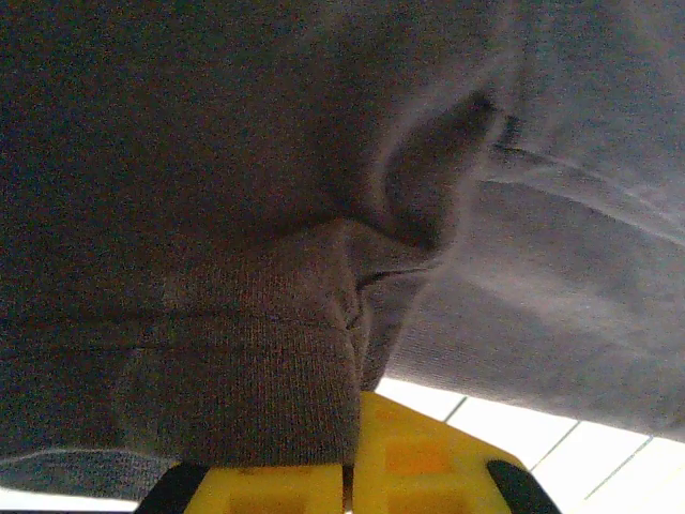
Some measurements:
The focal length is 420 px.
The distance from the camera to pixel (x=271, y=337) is 7.6 centimetres.
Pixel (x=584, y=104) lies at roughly 10.1 centimetres from the camera.
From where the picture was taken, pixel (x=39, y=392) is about 8.4 centimetres away.
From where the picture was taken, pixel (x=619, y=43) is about 9.7 centimetres away.
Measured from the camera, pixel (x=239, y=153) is 8.7 centimetres away.
